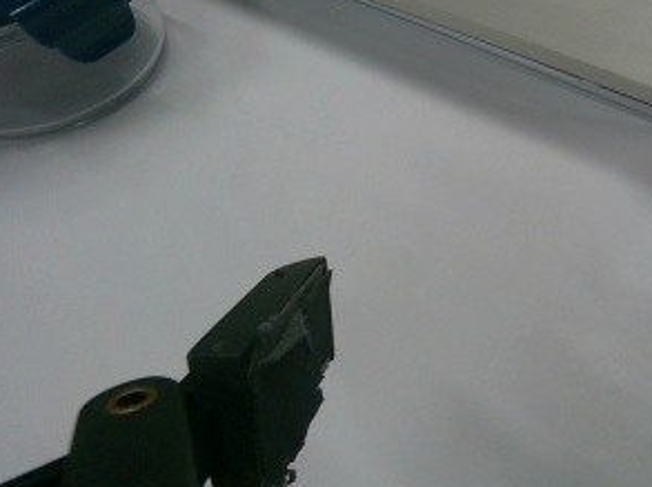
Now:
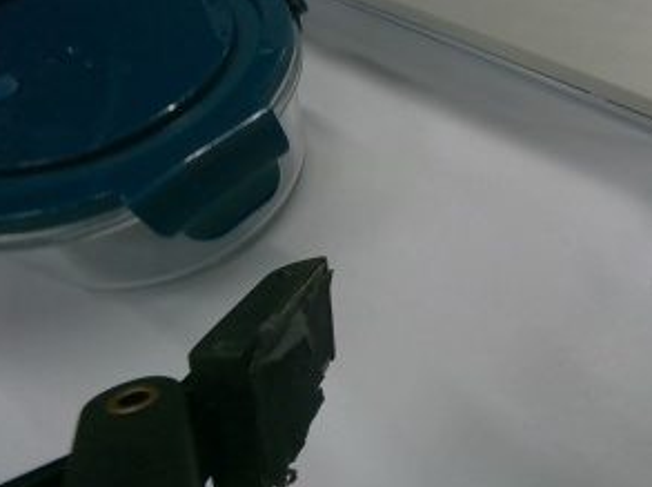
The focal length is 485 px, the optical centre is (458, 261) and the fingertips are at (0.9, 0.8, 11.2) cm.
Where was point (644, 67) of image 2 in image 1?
[634, 53]
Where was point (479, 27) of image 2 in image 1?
[470, 15]
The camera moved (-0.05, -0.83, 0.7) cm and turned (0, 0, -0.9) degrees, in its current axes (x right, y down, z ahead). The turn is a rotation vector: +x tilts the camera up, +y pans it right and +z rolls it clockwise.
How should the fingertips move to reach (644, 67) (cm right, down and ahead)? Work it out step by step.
In image 1: (634, 53)
Lens distortion: small, but the shift is too small to rely on once the turn is undone
Estimated depth ≈ 23.1 cm
Right of the camera = (x − centre x) × depth / focal length = (644 − 458) × 23.1 / 485 = 8.9 cm
Down from the camera = (y − centre y) × depth / focal length = (67 − 261) × 23.1 / 485 = -9.2 cm
Offset = (right, down, depth) − fingertips = (8.9, -9.2, 23.1) − (0.9, 0.8, 11.2) = (8.0, -10.0, 11.9) cm
Is that point where the fingertips would close? no
